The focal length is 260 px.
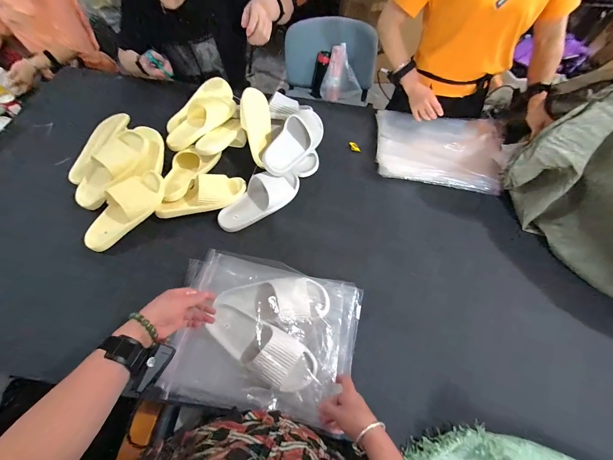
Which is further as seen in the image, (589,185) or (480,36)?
(480,36)

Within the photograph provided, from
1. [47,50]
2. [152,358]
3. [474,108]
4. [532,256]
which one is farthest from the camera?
[47,50]

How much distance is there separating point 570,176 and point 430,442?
2.218ft

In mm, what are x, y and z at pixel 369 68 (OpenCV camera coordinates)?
(332, -850, 1378)

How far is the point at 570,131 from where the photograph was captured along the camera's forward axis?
568mm

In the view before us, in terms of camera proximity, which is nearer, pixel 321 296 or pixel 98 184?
pixel 321 296

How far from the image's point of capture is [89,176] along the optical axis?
0.734m

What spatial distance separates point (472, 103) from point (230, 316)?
3.255 feet

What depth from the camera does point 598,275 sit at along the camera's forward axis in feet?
2.053

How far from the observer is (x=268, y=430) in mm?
343

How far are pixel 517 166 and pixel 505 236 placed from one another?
0.782 feet

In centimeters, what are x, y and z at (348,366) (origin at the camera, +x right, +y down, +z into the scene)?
(9.2, 30.1, 57.6)

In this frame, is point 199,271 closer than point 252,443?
No

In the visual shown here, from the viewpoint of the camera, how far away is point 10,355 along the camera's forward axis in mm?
767

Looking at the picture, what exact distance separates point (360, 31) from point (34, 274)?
1.647 meters

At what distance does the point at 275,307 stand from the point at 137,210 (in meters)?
0.450

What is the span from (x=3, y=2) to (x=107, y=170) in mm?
1122

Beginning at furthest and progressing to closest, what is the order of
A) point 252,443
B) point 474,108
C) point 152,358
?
point 474,108 → point 152,358 → point 252,443

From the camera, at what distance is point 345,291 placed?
644 mm

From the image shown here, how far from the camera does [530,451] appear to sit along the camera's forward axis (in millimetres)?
497

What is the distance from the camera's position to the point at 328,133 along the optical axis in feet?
2.841

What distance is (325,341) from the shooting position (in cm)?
58.0

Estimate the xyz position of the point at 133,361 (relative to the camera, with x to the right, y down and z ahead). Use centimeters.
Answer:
(-26.4, 20.1, 40.0)
